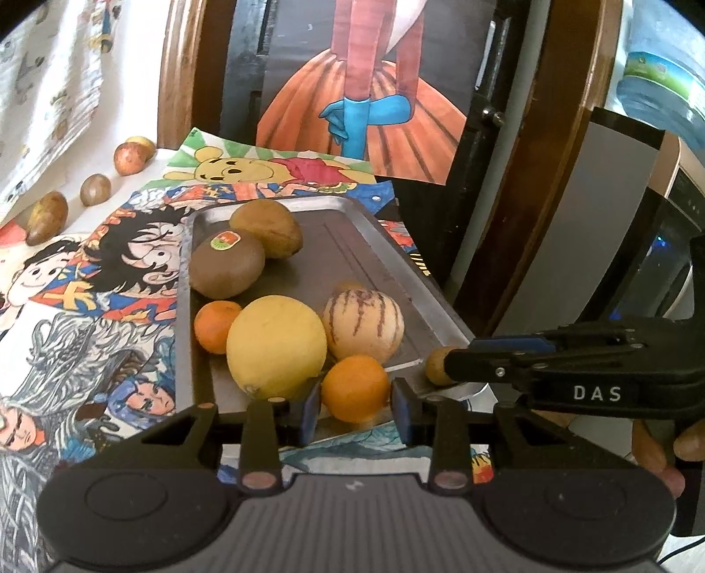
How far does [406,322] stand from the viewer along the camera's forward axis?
9.85 inches

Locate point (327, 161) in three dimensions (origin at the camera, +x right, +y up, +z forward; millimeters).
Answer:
(-53, 274, 580)

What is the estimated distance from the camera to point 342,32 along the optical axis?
1.985 feet

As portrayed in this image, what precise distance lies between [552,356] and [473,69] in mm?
971

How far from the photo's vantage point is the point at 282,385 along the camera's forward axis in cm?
15.8

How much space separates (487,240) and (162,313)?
3.171ft

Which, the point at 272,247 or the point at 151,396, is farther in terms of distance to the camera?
the point at 272,247

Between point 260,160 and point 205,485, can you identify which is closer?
point 205,485

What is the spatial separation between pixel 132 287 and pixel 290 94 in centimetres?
69.2

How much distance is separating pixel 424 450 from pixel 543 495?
0.128 meters

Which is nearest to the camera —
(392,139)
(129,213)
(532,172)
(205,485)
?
(205,485)

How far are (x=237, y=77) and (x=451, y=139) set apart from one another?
63.5 centimetres

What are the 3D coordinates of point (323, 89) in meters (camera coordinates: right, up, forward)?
(-0.081, 0.549, 0.699)

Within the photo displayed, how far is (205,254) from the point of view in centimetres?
21.4

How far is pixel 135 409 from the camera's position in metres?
0.145

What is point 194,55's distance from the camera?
1.364 feet

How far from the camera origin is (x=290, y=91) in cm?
68.2

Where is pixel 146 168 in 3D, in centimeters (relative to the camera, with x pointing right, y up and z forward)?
(-37.2, 24.4, 45.8)

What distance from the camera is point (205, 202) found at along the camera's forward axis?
14.43 inches

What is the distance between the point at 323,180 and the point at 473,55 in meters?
0.679

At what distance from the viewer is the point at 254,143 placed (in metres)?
0.752

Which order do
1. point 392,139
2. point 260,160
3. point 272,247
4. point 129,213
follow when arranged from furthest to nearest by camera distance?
1. point 392,139
2. point 260,160
3. point 129,213
4. point 272,247

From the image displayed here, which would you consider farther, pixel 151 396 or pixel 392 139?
pixel 392 139
